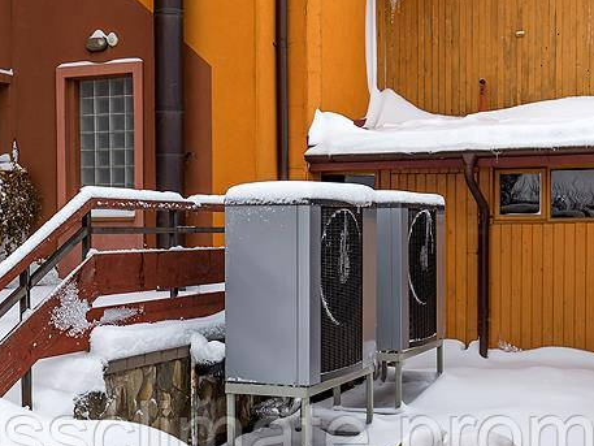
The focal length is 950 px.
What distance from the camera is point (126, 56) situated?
9237mm

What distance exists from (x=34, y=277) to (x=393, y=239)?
3286mm

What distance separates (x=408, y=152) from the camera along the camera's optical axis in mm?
9551

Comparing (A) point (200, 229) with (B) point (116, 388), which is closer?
(B) point (116, 388)

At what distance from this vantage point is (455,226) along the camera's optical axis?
1009 cm

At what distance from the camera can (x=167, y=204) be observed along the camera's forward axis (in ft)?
19.9

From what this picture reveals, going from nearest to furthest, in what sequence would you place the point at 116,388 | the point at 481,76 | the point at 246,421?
the point at 116,388
the point at 246,421
the point at 481,76

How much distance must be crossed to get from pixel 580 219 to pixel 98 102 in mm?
5042

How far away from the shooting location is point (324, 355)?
5.85 meters

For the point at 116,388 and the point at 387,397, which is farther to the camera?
the point at 387,397

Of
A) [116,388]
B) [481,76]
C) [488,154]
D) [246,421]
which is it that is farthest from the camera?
[481,76]

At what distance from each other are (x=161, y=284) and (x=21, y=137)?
14.0ft

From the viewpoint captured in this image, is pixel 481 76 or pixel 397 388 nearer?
pixel 397 388

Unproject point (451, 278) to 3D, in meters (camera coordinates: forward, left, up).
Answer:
(10.09, -1.62, -0.59)

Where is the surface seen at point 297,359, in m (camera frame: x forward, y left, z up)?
(5.70, 0.00, -0.82)

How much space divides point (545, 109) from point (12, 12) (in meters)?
5.88

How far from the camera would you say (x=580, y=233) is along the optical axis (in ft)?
32.2

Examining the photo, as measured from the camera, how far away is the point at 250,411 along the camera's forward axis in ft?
22.4

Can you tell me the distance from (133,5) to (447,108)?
13.3 ft

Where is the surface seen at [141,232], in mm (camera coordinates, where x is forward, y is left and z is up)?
(5823, 967, -57)

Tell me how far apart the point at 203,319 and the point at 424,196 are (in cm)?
255

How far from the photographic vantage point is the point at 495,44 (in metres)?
11.1

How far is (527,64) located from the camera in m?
11.1
